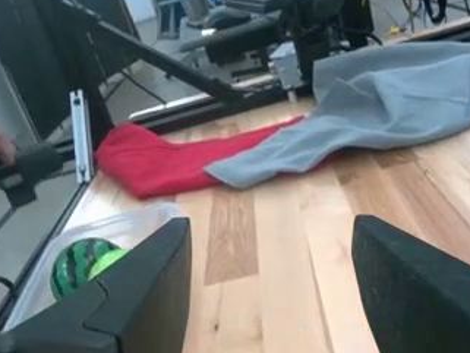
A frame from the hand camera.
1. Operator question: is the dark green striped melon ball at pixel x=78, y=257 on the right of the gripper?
No
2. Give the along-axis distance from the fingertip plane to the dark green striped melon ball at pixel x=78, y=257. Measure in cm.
~21.2 cm
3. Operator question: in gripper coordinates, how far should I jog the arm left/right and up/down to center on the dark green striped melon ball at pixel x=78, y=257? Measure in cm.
Left: 12.5 cm, then down: 14.4 cm
